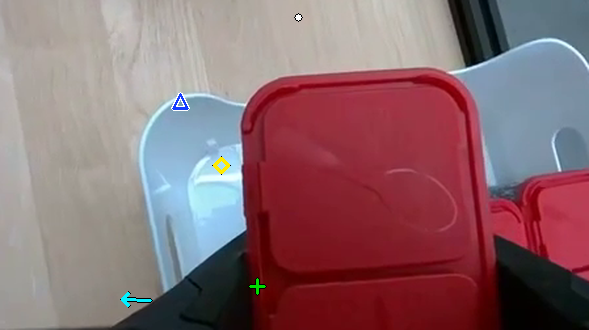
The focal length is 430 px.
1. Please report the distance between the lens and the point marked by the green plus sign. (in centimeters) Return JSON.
{"answer_cm": 7.6}
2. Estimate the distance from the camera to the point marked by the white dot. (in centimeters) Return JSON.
{"answer_cm": 25.1}
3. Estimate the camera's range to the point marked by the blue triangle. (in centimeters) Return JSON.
{"answer_cm": 15.2}
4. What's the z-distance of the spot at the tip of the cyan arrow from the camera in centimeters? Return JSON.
{"answer_cm": 21.4}
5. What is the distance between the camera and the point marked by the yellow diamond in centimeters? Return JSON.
{"answer_cm": 22.9}
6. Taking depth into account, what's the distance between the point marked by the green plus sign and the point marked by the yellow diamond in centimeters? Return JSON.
{"answer_cm": 15.8}
